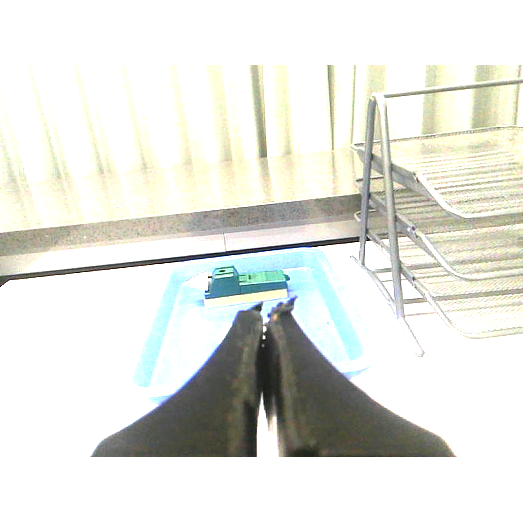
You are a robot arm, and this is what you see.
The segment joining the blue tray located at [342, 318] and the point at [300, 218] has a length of 299 mm.
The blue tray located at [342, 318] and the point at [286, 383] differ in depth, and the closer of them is the point at [286, 383].
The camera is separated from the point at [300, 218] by 741 mm.
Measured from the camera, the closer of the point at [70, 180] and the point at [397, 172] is the point at [397, 172].
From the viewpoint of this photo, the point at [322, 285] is 578 mm away.
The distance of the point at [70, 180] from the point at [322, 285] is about 970 mm.
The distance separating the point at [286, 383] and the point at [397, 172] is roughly 411 mm.
